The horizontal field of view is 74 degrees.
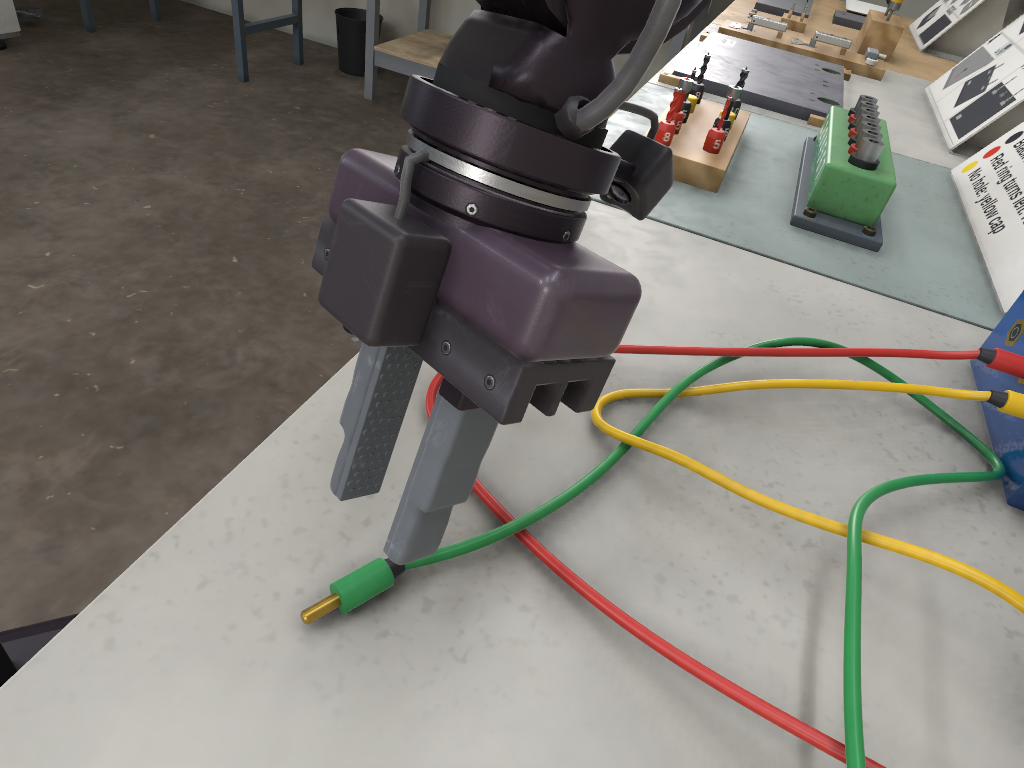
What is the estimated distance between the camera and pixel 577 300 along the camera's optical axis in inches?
7.30

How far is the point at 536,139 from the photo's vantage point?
182 mm

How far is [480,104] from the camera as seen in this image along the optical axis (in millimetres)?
187

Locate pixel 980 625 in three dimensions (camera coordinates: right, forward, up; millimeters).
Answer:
(236, 339, -122)

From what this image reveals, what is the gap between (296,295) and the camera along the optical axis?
6.336ft

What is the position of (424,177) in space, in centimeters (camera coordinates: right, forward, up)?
(-2.5, 19.6, 6.0)

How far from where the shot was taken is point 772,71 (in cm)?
115.4

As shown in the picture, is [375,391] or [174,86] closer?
[375,391]

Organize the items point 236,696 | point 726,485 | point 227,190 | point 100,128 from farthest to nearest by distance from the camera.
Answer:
1. point 100,128
2. point 227,190
3. point 726,485
4. point 236,696

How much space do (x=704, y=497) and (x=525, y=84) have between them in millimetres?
265

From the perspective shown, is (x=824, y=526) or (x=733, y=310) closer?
(x=824, y=526)

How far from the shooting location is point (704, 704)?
0.930ft

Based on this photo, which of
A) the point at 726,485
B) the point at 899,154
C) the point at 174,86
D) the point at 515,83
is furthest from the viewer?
the point at 174,86

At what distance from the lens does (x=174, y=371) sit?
5.293 feet

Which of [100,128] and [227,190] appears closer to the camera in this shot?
[227,190]

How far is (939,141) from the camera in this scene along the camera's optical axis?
1.052 meters

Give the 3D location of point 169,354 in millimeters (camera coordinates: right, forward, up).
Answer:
(-840, 1656, 72)

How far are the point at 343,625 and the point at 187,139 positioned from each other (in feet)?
9.159

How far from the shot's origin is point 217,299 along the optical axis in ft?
6.089

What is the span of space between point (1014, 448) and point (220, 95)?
3298mm

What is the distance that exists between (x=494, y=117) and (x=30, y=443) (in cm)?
156.6

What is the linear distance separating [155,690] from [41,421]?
146.4 cm

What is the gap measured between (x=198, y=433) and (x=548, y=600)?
1364 millimetres
